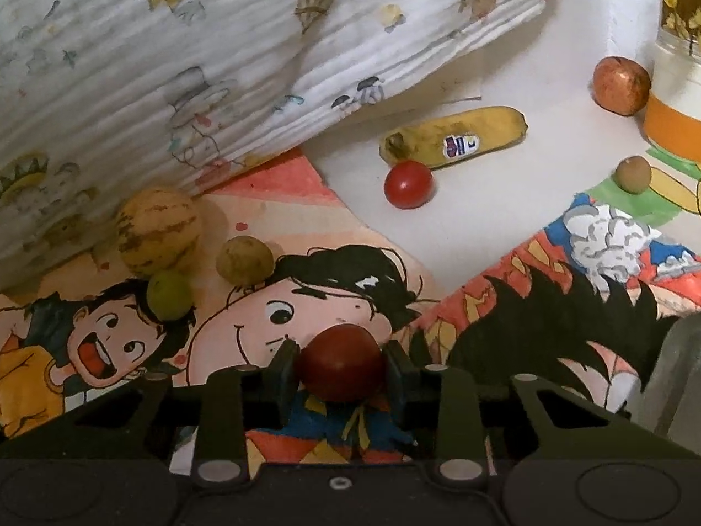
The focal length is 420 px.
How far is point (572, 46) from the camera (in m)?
0.335
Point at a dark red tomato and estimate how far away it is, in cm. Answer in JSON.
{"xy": [340, 364], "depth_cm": 12.7}
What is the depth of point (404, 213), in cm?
25.0
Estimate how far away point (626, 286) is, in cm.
18.1
